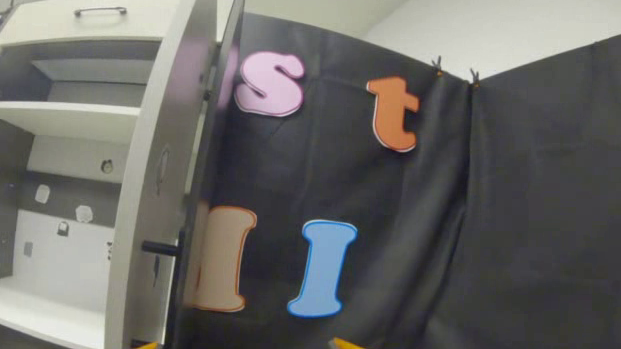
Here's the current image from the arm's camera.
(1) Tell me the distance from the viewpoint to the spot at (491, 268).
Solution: approximately 79.8 cm
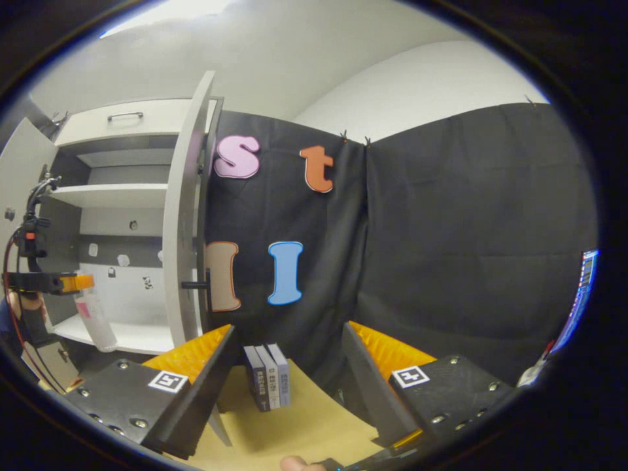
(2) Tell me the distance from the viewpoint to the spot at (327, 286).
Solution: approximately 97.7 cm
